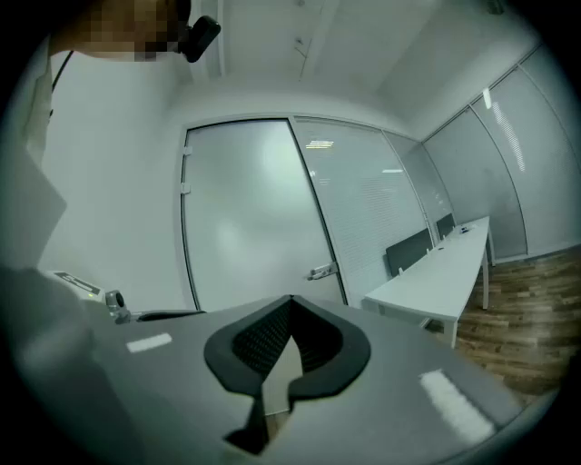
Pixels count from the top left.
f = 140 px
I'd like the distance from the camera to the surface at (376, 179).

Roughly 109.0 cm

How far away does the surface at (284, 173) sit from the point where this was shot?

Roughly 89.5 cm

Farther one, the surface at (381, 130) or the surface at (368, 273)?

The surface at (381, 130)

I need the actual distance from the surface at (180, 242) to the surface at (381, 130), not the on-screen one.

Roughly 233.4 cm

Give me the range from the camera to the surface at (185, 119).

Roughly 79.0 cm

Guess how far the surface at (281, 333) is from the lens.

Roughly 8.8 cm

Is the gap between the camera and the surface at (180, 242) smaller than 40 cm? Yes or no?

No

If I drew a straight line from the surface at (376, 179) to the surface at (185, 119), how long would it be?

Roughly 175.0 cm

